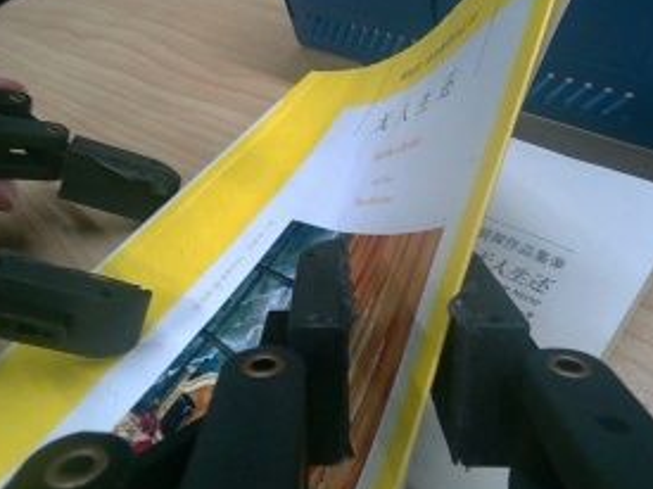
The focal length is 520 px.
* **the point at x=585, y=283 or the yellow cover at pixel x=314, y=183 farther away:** The yellow cover at pixel x=314, y=183
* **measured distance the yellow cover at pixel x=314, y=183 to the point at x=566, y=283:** 85 mm
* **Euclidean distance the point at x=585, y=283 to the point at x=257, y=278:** 95 mm
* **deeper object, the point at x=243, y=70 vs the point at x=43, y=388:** The point at x=243, y=70
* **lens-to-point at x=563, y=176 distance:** 163 mm
